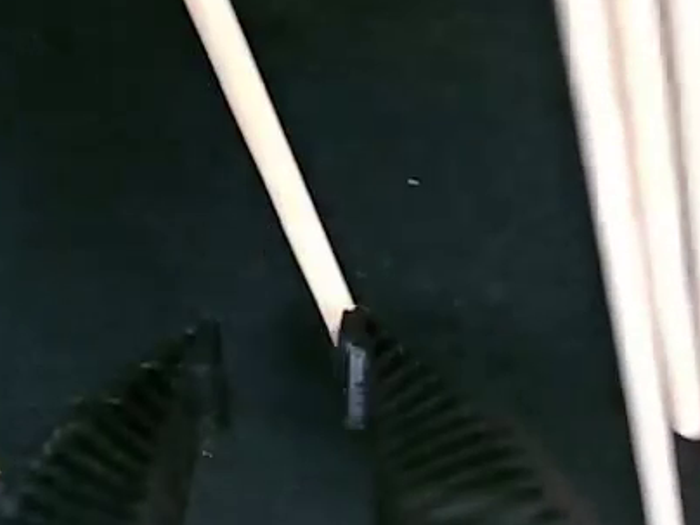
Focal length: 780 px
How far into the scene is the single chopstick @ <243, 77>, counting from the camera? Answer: ~12.0 cm
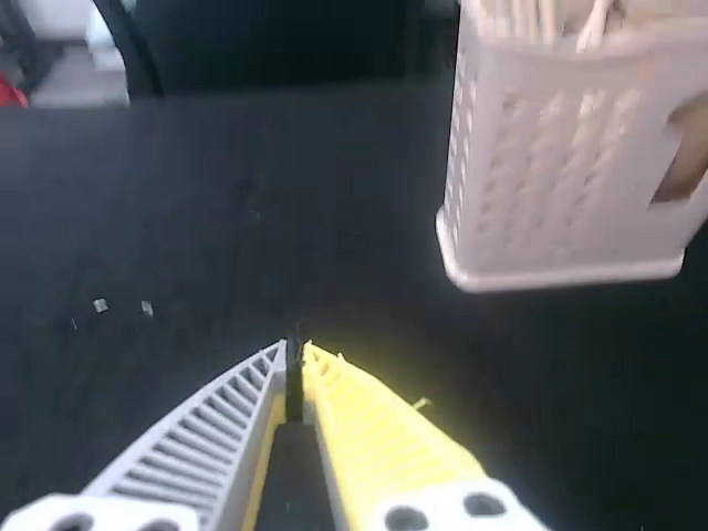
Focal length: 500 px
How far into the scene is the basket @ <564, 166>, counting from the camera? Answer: ~24.2 cm
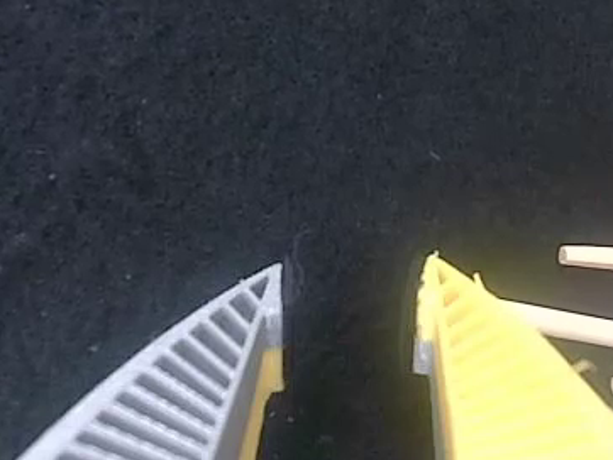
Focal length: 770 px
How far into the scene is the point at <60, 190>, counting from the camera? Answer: ~14.9 cm
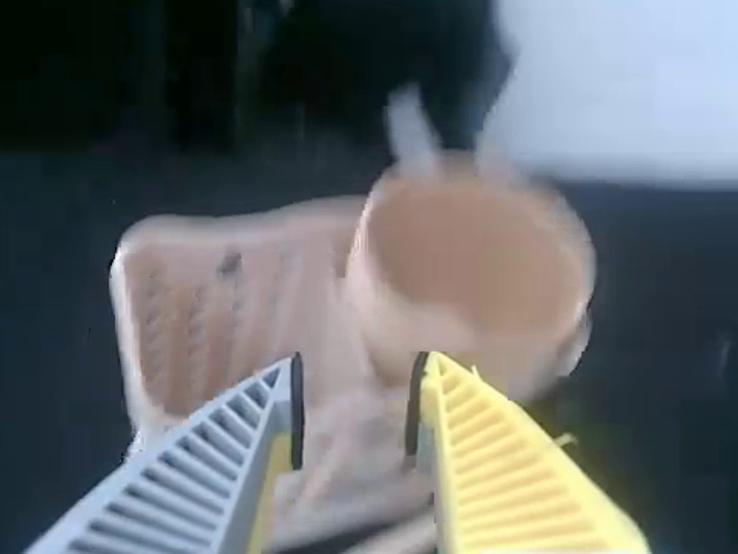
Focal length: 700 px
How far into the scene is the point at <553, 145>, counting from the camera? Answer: ~99.4 cm
